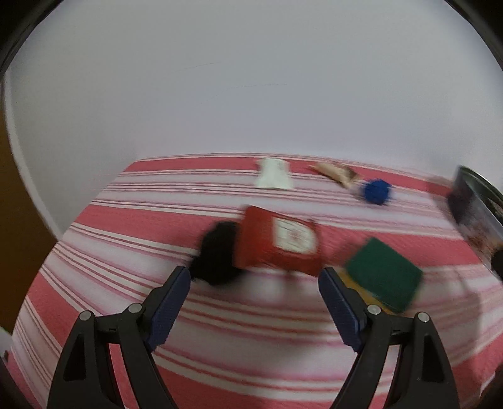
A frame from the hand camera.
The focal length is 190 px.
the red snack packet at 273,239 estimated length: 6.7 centimetres
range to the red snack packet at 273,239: 14.4 centimetres
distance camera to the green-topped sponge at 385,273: 12.0 centimetres
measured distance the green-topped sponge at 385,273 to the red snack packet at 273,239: 9.5 centimetres
